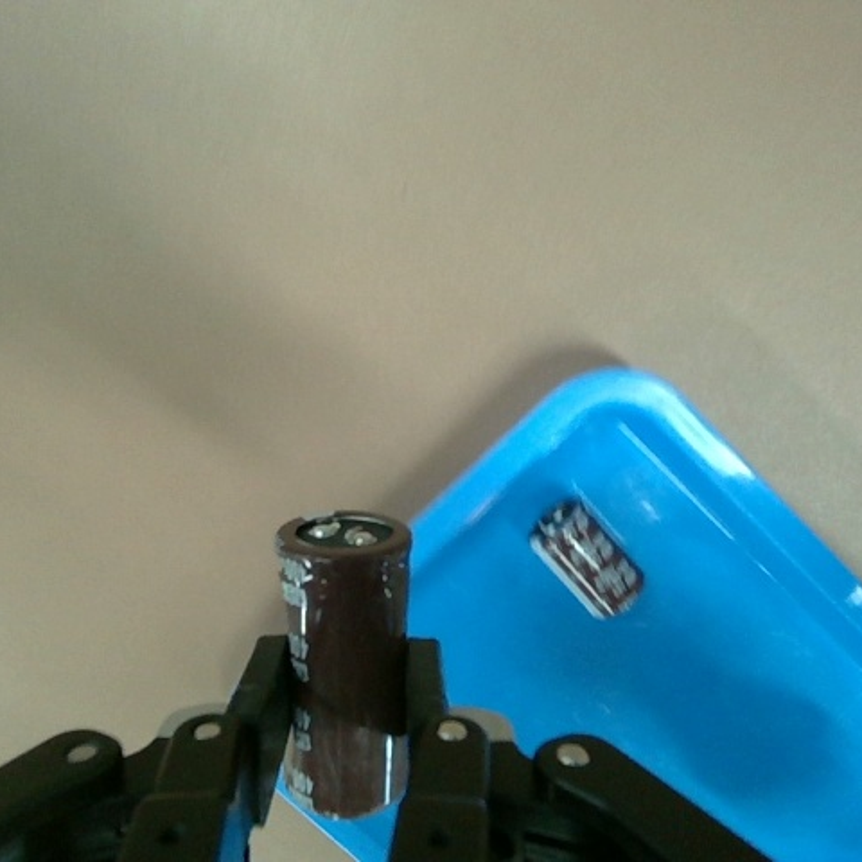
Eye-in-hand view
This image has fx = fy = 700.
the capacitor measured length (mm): 66
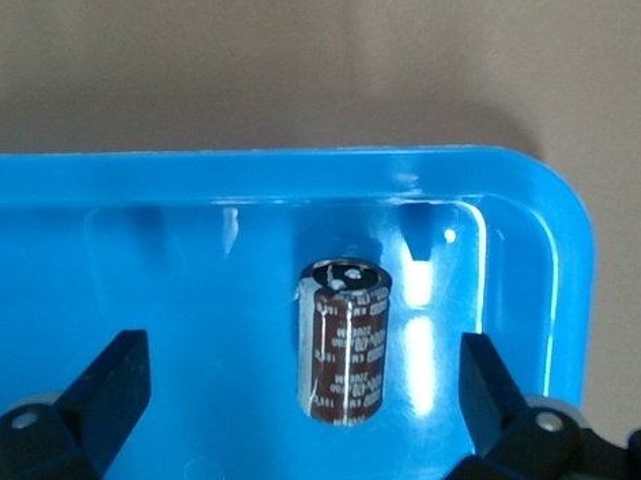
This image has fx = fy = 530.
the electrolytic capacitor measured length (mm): 53
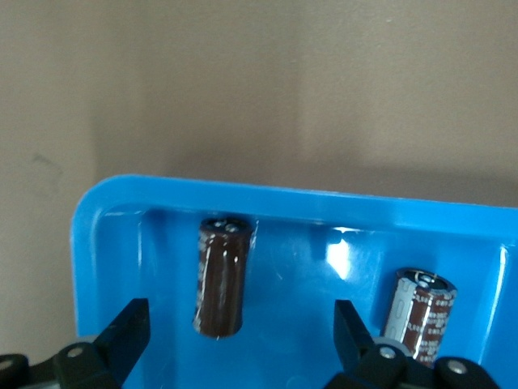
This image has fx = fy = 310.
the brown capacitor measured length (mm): 66
